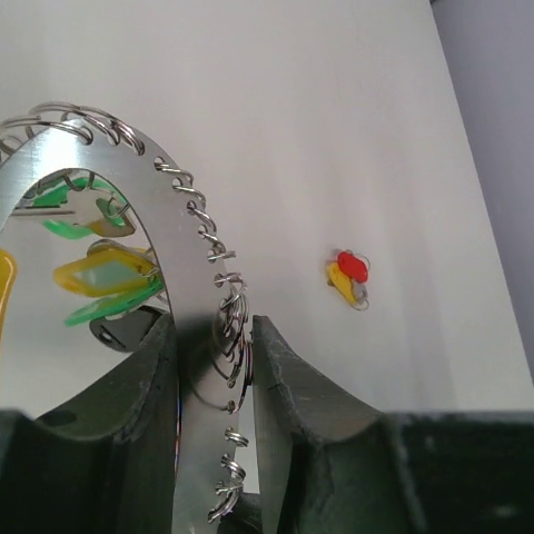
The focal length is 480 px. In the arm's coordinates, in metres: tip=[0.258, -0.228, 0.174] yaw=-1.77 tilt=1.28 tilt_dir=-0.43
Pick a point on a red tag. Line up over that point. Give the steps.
Red tag: pixel (352, 266)
Going straight down, the gripper lands at: (216, 326)
Offset right in the picture ≈ 0.276 m
Offset up in the picture ≈ 0.116 m
Picture right, in the arm's axes = (cos(yaw), sin(yaw)) = (cos(-1.77), sin(-1.77)) = (-0.198, -0.980)
Picture up, in the arm's axes = (-sin(yaw), cos(yaw)) = (0.980, -0.198)
Move = offset right · picture right + offset up · picture up = 0.276 · (-0.198, -0.980) + 0.116 · (0.980, -0.198) = (0.059, -0.293) m
New position = tip + move = (0.258, -0.228) + (0.059, -0.293) = (0.317, -0.521) m
Length of the move = √(0.059² + (-0.293)²) = 0.299 m
Lined up already (within 0.02 m)? 0.299 ≥ 0.02, so no
